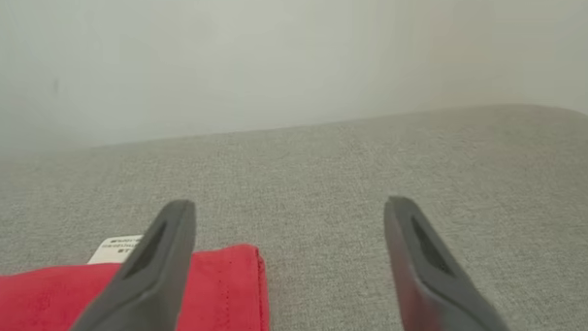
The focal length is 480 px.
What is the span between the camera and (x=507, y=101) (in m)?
0.545

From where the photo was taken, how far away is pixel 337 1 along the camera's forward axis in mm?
473

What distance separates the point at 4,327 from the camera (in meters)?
0.176

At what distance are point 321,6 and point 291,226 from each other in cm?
29.8

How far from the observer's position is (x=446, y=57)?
0.512 meters

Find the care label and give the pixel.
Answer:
[117, 249]

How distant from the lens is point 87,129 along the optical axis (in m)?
0.504

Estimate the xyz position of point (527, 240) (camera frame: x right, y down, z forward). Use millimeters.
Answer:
(118, 37, 232)

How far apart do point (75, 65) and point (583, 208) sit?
452 millimetres

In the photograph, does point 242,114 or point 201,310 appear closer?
point 201,310

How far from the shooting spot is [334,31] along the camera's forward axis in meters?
0.486

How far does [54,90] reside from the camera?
0.482m

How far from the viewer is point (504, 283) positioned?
20.5 centimetres

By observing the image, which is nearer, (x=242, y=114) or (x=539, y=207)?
(x=539, y=207)

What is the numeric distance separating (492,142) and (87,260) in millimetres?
268

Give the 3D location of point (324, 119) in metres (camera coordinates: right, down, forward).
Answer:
(0.035, -0.051, 0.529)

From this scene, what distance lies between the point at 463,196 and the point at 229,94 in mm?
304

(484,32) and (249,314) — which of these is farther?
(484,32)
